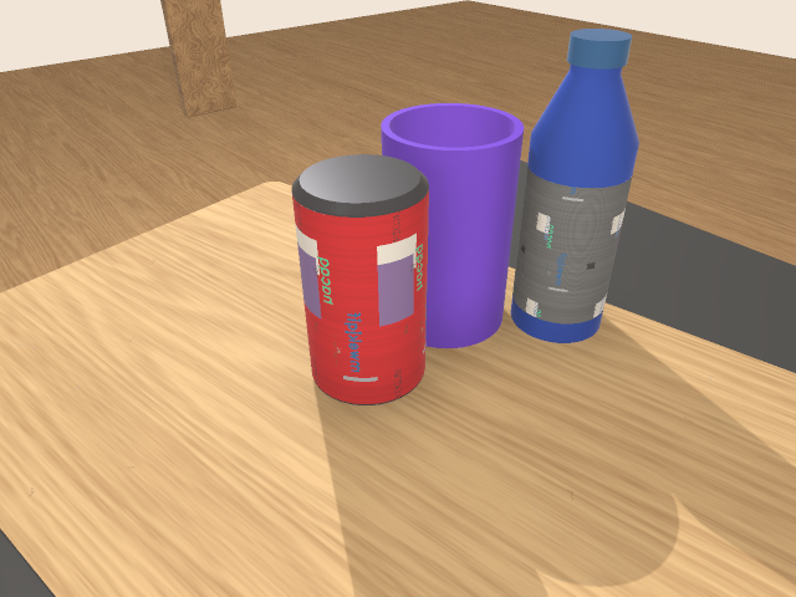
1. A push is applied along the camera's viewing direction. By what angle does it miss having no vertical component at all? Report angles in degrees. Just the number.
34
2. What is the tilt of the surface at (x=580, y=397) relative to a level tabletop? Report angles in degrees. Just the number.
0
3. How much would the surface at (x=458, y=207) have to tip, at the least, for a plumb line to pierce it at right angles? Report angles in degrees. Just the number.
90
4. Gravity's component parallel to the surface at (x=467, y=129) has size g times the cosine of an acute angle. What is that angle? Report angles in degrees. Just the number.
0
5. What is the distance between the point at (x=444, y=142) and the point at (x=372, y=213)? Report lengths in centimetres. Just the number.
13.3
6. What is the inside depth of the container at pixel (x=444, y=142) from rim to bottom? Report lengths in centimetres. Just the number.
12.4
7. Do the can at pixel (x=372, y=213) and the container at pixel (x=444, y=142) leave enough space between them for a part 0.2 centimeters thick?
yes
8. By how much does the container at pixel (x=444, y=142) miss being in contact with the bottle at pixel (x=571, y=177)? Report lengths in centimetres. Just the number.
0.5
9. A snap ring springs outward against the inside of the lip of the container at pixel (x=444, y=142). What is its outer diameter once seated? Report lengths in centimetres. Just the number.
6.9
